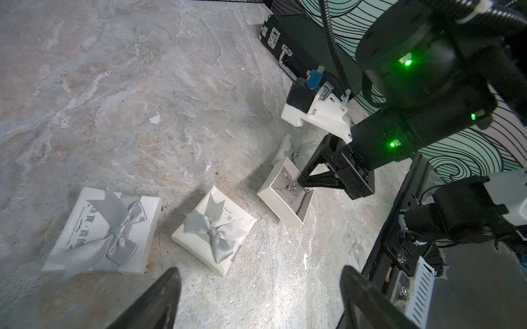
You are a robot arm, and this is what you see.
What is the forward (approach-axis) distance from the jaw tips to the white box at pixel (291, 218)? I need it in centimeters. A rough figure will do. 15
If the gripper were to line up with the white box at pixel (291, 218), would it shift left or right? right
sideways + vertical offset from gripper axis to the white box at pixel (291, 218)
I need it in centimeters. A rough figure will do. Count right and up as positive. (5, -10)
